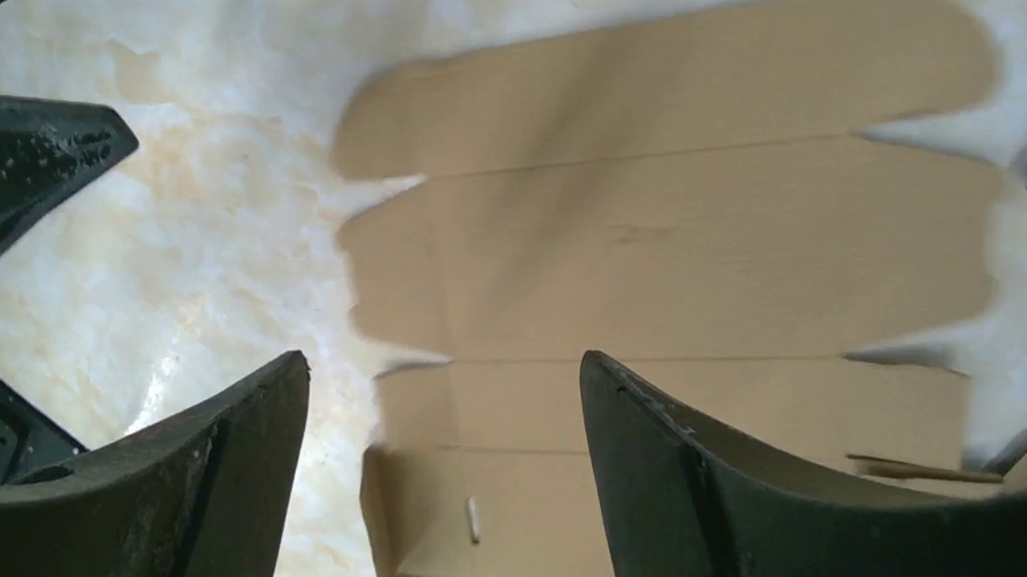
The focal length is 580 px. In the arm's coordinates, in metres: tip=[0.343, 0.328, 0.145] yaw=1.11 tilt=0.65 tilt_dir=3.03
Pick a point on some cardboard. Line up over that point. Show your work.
Cardboard: pixel (658, 217)
Spot straight below the gripper: (516, 258)
Gap right in the picture ≈ 0.059 m
Gap up in the picture ≈ 0.023 m
Picture right, in the arm's axes = (cos(yaw), sin(yaw)) = (cos(1.11), sin(1.11)) = (0.445, 0.896)
Picture up, in the arm's axes = (-sin(yaw), cos(yaw)) = (-0.896, 0.445)
Move = gap right * picture right + gap up * picture up = 0.059 * (0.445, 0.896) + 0.023 * (-0.896, 0.445) = (0.006, 0.063) m
Goal = tip + move = (0.343, 0.328) + (0.006, 0.063) = (0.349, 0.391) m
Distance to move = sqrt(0.006^2 + 0.063^2) = 0.063 m
Lined up before moving (within 0.02 m)? 0.063 >= 0.02, so no
